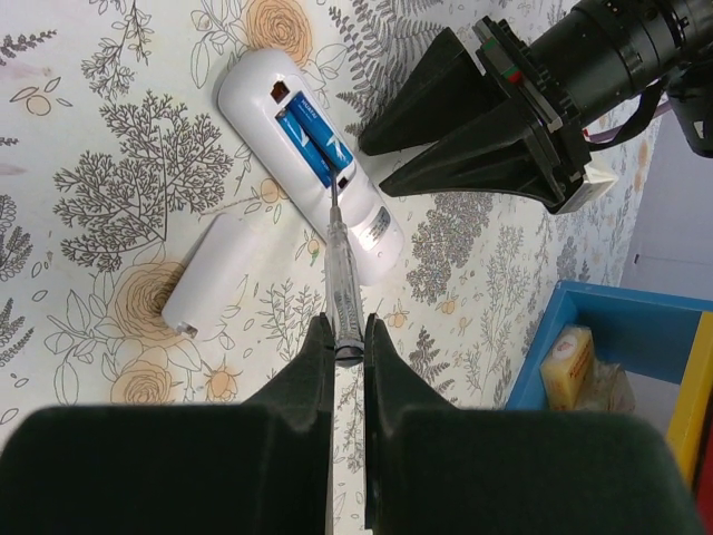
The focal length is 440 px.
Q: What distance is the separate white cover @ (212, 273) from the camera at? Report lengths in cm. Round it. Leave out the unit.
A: 21
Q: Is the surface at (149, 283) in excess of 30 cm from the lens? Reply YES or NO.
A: NO.
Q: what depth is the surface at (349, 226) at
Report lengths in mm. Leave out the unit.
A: 247
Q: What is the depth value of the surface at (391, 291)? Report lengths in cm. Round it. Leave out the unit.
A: 30
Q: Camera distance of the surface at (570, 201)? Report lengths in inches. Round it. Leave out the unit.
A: 12
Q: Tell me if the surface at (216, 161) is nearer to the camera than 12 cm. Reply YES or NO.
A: NO.
